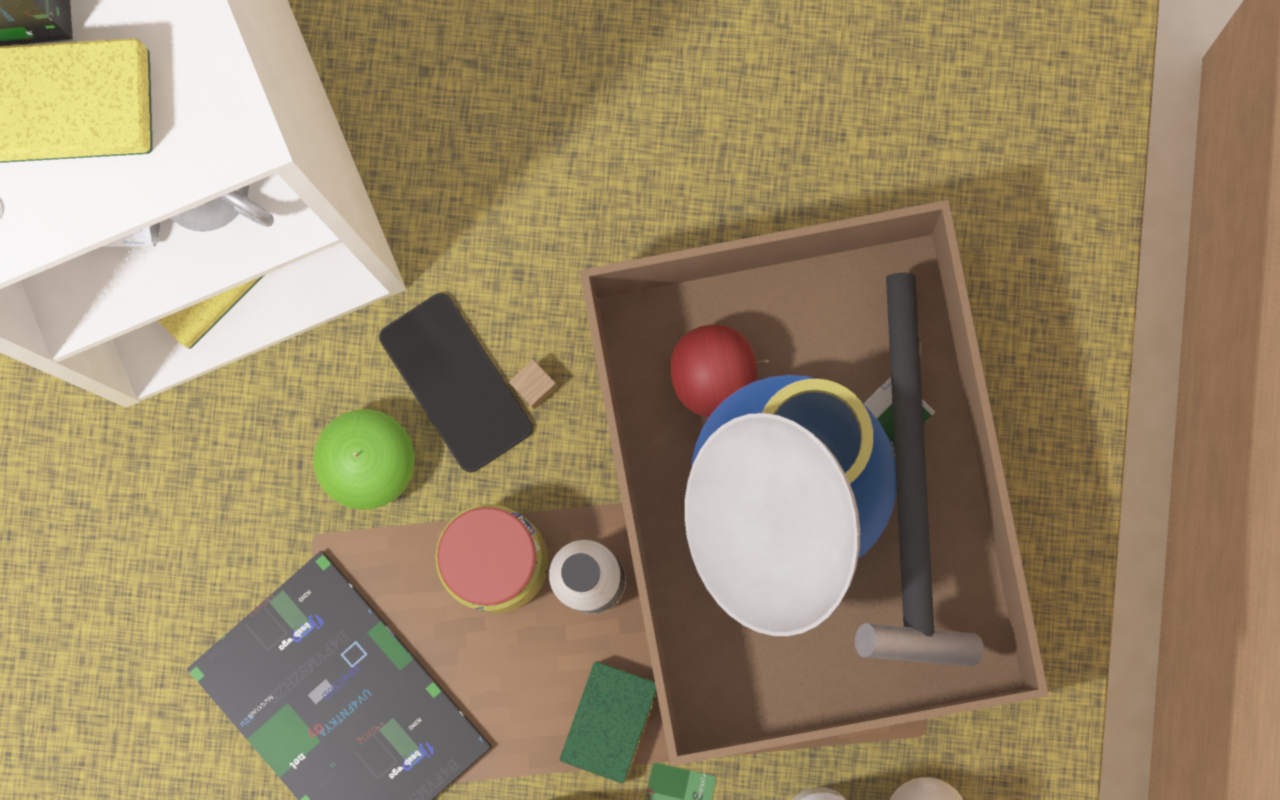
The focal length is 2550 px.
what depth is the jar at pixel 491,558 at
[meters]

About 2.04 meters.

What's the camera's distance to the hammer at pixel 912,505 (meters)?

Somewhere near 2.05 meters.

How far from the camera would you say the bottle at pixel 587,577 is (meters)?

About 1.97 meters.

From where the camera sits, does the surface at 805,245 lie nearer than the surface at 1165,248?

yes

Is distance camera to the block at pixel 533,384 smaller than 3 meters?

yes

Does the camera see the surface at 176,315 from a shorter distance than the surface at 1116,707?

yes

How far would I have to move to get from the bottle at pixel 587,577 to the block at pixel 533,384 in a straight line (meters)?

Best guess: 0.22 meters.

